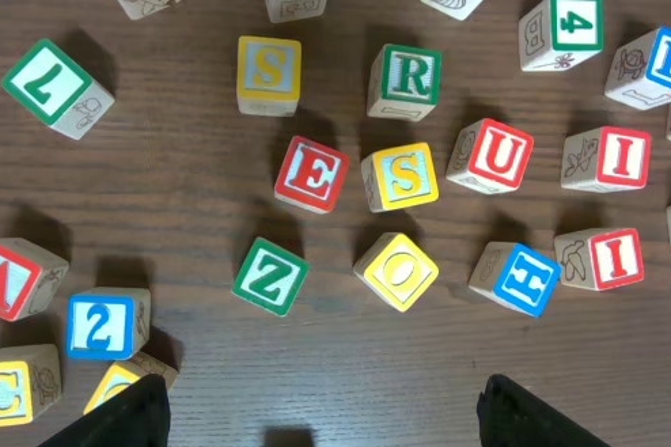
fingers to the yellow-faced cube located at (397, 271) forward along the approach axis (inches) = 4.9
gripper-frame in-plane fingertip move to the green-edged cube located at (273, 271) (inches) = left by 0.9, then down by 1.3
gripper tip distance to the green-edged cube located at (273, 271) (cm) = 12.3
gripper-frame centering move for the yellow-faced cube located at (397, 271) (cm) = right by 3.9, then down by 3.8
